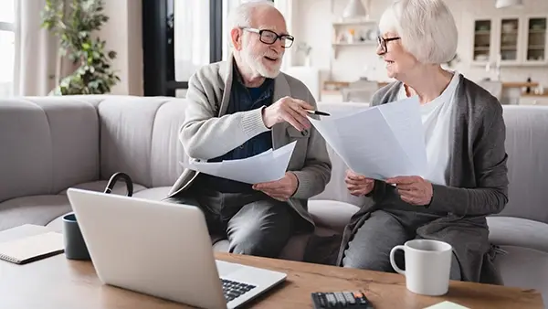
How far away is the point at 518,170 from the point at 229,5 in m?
3.83

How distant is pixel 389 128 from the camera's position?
117 centimetres

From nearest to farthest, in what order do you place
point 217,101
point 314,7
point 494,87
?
point 217,101 → point 494,87 → point 314,7

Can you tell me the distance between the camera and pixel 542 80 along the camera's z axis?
7.10 m

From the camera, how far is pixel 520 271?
1399 mm

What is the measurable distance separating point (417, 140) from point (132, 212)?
60 cm

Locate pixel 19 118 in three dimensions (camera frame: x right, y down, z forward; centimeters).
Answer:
(-97, -14, 219)

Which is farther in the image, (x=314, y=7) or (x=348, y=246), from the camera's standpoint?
(x=314, y=7)

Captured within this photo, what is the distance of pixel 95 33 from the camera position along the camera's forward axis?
4207 millimetres

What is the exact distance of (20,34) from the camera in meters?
3.70

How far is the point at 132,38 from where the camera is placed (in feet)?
13.8

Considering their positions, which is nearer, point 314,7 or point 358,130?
point 358,130

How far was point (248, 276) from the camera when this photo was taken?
1001mm

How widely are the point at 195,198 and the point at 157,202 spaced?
3.00 ft

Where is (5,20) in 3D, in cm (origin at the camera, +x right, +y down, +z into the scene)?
(-170, -85, 364)

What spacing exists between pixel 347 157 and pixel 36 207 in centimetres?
123

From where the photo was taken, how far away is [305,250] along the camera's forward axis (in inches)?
63.4

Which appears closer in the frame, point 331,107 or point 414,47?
point 414,47

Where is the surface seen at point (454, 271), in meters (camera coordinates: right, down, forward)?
(0.40, 0.26, 1.28)

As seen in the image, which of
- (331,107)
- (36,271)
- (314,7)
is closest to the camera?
(36,271)

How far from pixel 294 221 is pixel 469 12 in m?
6.36

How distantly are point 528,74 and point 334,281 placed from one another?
7015 mm

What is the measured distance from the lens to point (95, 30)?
165 inches
